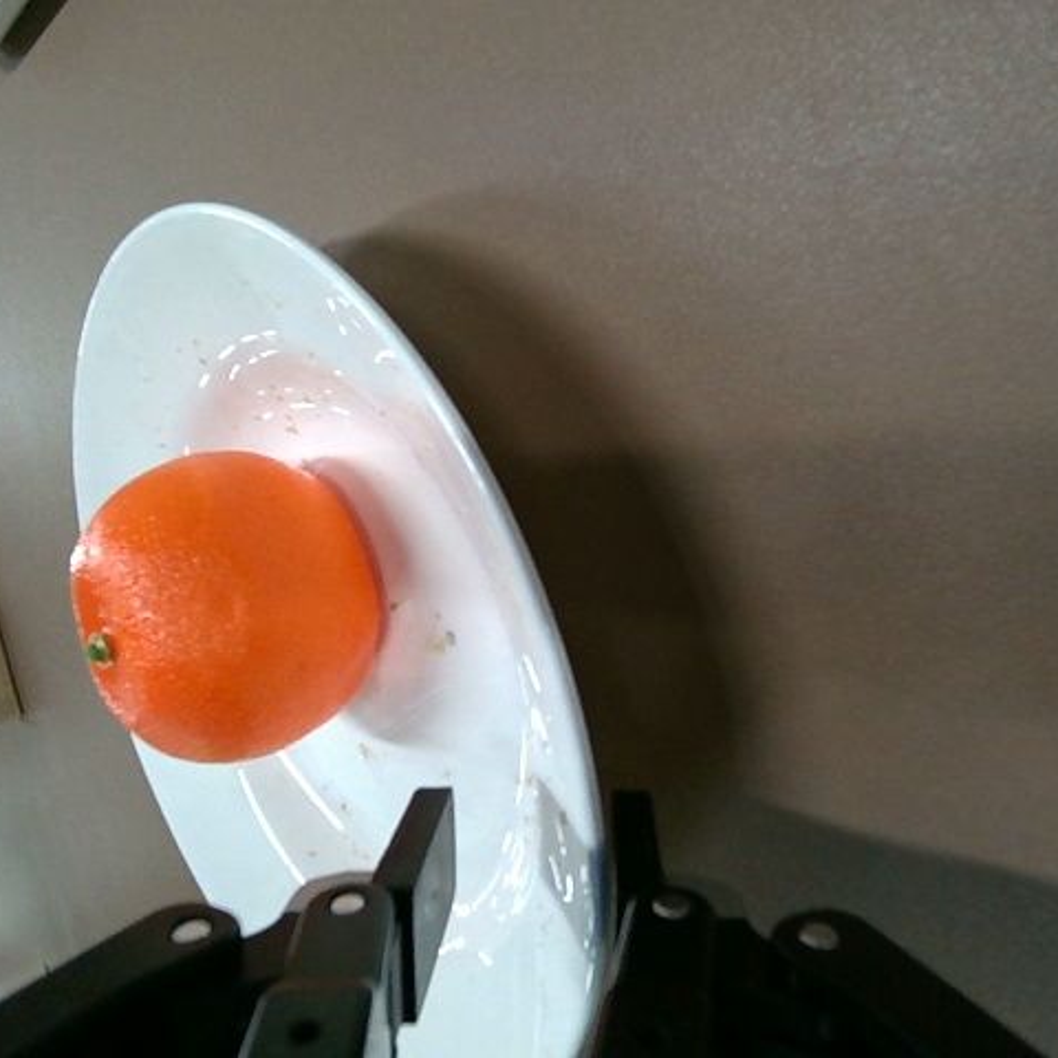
Between the plate at pixel <228, 336> and the orange at pixel <228, 600>, what's the distance?
=> Around 7.2 centimeters.
For this image, determine the depth of the plate at pixel <228, 336>.
=> Around 21.2 centimeters.
how wide the orange at pixel <228, 600> is?
=> Around 6.5 centimeters.
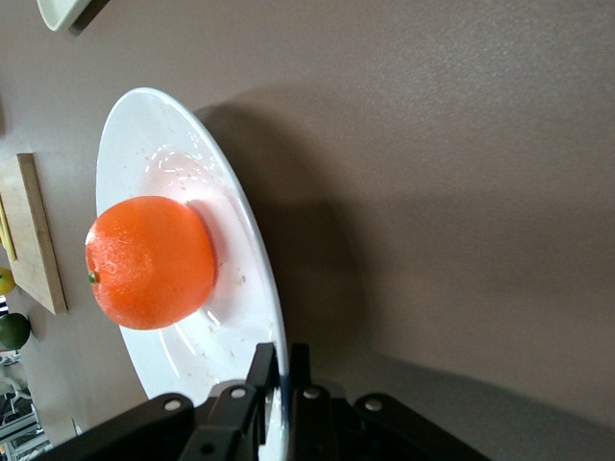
Between the orange at pixel <150, 261> and the plate at pixel <157, 151>, what's the distance?
=> Around 6.7 centimeters.
For this image, determine the depth of the orange.
=> Around 18.0 centimeters.
